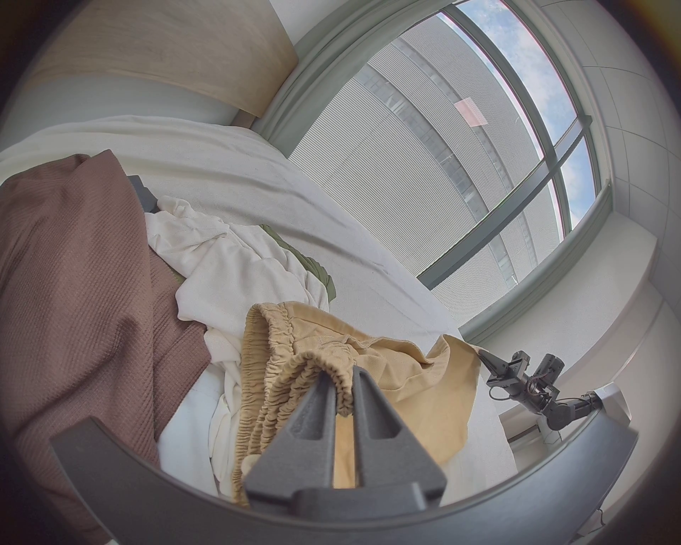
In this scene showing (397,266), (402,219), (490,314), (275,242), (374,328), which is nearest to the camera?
(275,242)

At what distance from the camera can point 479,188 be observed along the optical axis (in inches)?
40.90

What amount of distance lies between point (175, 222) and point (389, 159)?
3.745 ft

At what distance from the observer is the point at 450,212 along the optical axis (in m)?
1.159

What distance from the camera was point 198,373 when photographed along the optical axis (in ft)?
0.315

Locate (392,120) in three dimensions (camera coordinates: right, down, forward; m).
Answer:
(0.294, -0.877, 0.840)

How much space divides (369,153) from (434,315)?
3.203 ft

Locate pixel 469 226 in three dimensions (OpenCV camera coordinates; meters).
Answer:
(0.999, -0.359, 1.219)

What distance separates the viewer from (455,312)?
1.523 metres

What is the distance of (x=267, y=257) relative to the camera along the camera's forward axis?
0.752 feet

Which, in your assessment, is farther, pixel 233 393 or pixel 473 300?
pixel 473 300

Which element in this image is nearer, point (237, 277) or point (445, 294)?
point (237, 277)

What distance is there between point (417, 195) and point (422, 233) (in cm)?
28.4

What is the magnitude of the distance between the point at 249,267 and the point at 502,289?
207.1 cm

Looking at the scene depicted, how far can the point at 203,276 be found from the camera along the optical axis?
142mm

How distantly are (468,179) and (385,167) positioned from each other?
0.616 m

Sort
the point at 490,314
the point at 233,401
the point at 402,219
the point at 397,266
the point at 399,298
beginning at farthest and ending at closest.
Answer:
the point at 490,314
the point at 402,219
the point at 397,266
the point at 399,298
the point at 233,401

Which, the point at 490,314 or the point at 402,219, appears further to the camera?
the point at 490,314

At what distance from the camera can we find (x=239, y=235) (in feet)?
0.728

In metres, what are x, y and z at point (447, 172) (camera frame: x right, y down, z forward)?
(0.702, -0.658, 1.011)

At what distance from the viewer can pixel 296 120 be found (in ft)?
2.540

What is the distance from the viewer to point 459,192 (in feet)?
3.539

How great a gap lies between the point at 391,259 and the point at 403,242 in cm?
36.8
